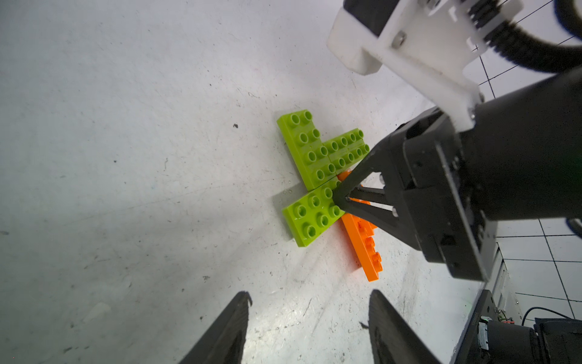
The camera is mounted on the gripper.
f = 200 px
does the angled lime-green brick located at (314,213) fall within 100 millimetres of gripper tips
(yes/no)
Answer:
Yes
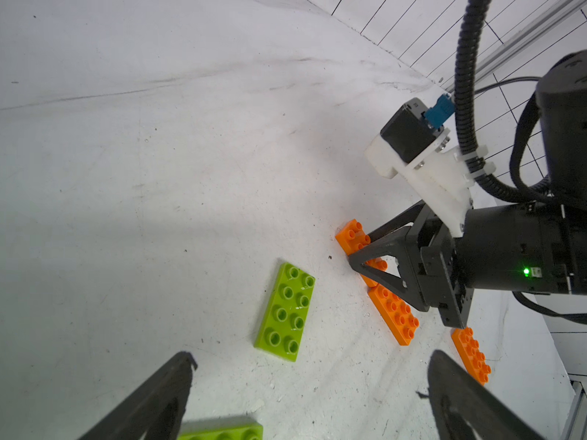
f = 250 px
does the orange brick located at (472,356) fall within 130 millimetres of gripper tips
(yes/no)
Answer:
No
